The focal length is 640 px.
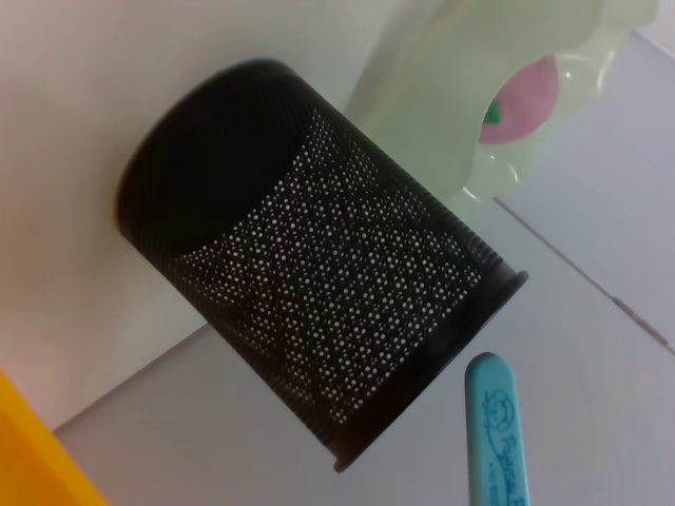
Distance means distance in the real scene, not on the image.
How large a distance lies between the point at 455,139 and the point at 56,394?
194mm

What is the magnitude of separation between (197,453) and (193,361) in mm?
48

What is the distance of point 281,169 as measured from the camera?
0.186 meters

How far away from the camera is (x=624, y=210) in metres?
0.535

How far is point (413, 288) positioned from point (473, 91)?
108 mm

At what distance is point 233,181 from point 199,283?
33 mm

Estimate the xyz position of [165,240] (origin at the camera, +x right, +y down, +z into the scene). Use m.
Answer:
(-0.055, -0.004, 0.195)

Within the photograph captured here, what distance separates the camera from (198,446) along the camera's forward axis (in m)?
0.317

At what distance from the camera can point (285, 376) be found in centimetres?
18.0

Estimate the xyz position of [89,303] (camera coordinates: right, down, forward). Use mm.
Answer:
(-91, 17, 229)

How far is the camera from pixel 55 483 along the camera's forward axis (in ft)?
0.276

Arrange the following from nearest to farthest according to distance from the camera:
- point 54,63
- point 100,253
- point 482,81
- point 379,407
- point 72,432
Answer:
point 54,63
point 379,407
point 100,253
point 482,81
point 72,432

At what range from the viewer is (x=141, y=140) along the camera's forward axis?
7.17 inches

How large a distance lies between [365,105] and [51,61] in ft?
0.560

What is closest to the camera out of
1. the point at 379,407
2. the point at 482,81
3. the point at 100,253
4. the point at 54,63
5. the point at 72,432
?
the point at 54,63

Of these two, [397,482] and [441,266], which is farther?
[397,482]

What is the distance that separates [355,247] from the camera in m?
0.177

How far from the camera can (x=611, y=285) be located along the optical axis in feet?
1.557

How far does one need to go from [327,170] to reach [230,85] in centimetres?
3.7

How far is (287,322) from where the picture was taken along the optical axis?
179 mm

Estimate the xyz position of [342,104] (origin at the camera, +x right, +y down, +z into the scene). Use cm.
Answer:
(-0.1, -6.4, 27.4)

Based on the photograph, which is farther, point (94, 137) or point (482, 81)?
point (482, 81)

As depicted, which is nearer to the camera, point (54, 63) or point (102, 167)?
point (54, 63)
